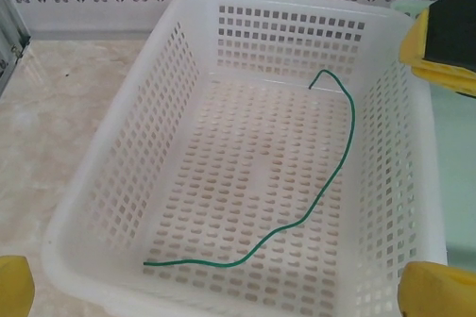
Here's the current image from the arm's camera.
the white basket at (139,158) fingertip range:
26.7cm.
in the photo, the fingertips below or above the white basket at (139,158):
Below.
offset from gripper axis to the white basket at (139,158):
7.2cm left and 9.6cm down.
